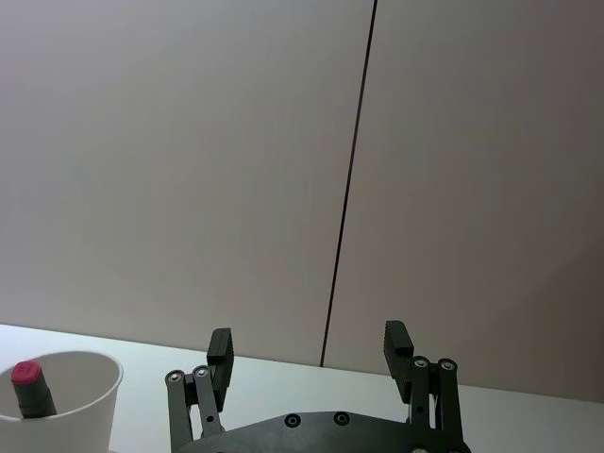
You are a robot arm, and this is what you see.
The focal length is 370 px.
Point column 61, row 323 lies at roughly 55.2 cm from the camera.
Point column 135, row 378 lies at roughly 46.5 cm from the camera.
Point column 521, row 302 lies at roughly 50.9 cm from the camera.
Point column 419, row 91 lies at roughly 46.1 cm from the camera.
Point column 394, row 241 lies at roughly 50.2 cm from the camera.
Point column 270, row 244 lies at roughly 51.3 cm from the camera.
